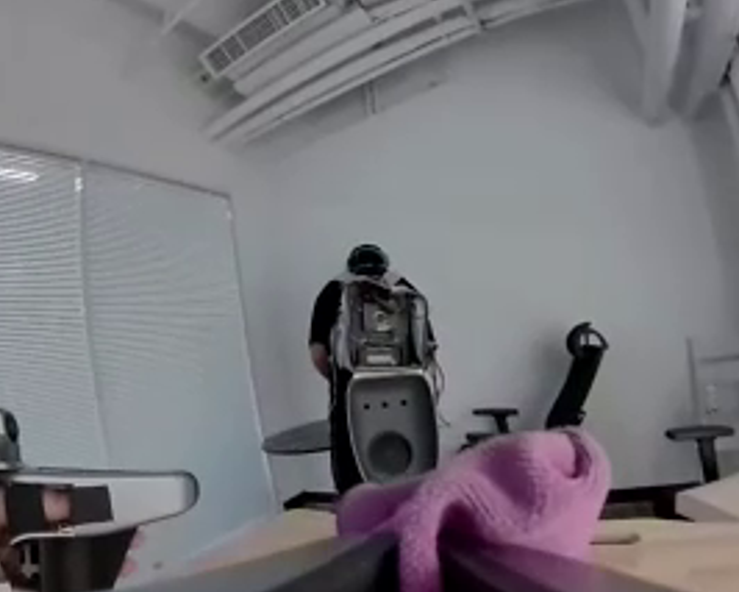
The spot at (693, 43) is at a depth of 4.6 feet.
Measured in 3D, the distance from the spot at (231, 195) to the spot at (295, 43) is 4.0 feet.
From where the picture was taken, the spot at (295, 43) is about 7.6 feet away.
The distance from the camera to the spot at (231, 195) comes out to 10.1 feet.
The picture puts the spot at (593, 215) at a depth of 6.7 feet.
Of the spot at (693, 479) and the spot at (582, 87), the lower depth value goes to the spot at (693, 479).
